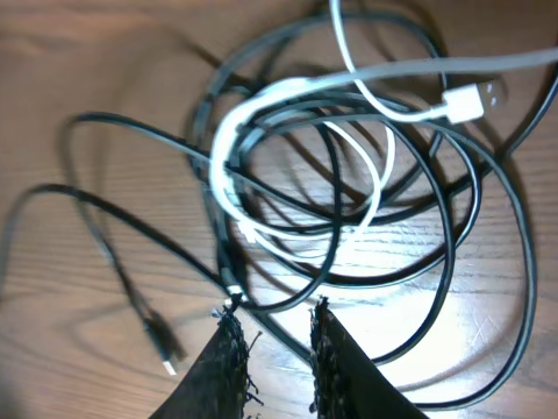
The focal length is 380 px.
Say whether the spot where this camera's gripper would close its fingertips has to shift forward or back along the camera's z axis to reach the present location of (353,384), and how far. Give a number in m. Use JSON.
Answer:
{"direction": "back", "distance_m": 0.033}

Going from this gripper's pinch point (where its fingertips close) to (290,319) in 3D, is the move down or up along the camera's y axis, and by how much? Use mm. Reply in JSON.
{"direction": "down", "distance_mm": 37}

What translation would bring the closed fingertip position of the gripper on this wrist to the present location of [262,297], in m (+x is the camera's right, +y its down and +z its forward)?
(-0.008, 0.023, 0.152)

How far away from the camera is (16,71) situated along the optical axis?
252mm

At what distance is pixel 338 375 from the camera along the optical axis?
6.6cm

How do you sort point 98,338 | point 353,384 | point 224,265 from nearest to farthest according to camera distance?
1. point 353,384
2. point 224,265
3. point 98,338

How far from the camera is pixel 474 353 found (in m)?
0.21

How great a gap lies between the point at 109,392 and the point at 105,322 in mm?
77

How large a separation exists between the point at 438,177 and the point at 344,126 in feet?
0.18

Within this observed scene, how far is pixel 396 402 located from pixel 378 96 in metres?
0.16

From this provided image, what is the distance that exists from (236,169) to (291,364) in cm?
13.9

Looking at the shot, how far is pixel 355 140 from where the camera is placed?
19.4 cm

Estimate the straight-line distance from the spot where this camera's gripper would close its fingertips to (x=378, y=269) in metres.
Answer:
0.14

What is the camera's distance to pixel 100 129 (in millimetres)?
246

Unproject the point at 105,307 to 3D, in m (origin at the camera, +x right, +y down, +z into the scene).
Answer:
(-0.140, 0.079, 0.298)

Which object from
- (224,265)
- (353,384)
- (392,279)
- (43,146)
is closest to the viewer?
(353,384)

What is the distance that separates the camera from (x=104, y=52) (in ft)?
0.74

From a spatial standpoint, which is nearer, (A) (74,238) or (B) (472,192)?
(B) (472,192)

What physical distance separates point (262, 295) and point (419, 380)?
10.8 centimetres

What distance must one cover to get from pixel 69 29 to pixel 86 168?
0.291 ft

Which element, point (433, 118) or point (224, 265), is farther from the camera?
point (224, 265)

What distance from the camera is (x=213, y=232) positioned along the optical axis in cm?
24.3

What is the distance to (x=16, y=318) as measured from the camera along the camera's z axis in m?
0.34

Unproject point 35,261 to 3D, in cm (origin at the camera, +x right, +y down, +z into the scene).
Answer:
(-20.4, 4.3, 30.8)

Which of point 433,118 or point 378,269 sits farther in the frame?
point 378,269

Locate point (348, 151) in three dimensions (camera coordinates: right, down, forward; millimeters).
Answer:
(36, -30, 200)

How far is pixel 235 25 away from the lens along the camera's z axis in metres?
0.20
